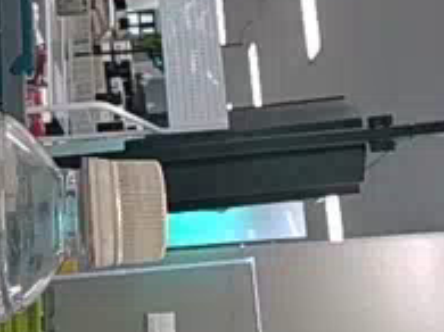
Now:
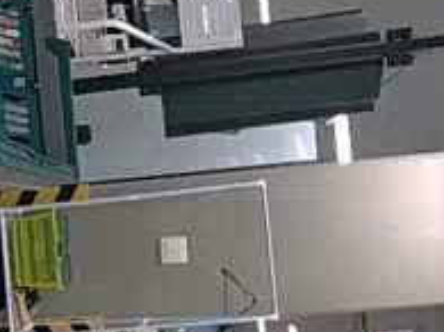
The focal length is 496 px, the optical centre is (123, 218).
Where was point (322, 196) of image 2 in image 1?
[312, 275]
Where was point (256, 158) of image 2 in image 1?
[248, 233]
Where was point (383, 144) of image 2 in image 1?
[373, 223]
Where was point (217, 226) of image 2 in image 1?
[206, 303]
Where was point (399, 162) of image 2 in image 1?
[388, 242]
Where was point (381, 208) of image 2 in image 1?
[372, 288]
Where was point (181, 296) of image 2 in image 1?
out of view
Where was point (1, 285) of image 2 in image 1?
out of view
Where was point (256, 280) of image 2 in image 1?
out of view
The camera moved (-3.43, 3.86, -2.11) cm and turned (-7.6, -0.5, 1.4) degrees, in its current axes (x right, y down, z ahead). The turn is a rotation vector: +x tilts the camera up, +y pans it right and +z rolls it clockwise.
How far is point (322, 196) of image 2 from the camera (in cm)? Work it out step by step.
Match in image 1: (312, 275)
Lens distortion: small
With the camera's turn undone = (312, 275) rotated by (7.6, 0.5, -1.4) degrees = (316, 204)
Shift in y = 204 - 196 = 8 px, too small to triangulate
Depth by eye: about 227.8 cm
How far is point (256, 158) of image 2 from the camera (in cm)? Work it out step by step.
Match in image 1: (248, 233)
Lens distortion: small
With the camera's turn undone = (248, 233) rotated by (7.6, 0.5, -1.4) degrees = (253, 164)
Shift in y = 164 - 158 = 6 px, too small to triangulate
Depth by eye: about 239.4 cm
